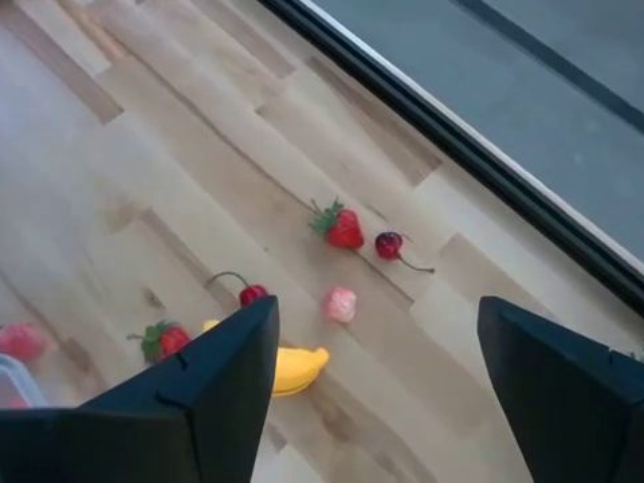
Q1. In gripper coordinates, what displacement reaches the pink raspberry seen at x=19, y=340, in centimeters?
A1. left: 25.3 cm, down: 12.4 cm, forward: 17.6 cm

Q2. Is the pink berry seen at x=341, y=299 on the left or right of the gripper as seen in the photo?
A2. left

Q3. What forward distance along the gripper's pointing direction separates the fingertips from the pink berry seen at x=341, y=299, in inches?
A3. approximately 8.0 in

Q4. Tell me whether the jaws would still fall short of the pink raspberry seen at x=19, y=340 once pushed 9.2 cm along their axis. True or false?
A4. true

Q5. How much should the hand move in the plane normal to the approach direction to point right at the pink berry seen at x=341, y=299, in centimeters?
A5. left: 1.7 cm, down: 10.4 cm

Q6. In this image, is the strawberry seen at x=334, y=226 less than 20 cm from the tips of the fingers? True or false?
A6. false

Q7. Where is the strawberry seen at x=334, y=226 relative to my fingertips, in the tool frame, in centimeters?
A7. left: 2.2 cm, down: 5.7 cm, forward: 23.8 cm

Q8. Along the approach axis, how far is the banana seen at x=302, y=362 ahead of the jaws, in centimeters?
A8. approximately 17.0 cm

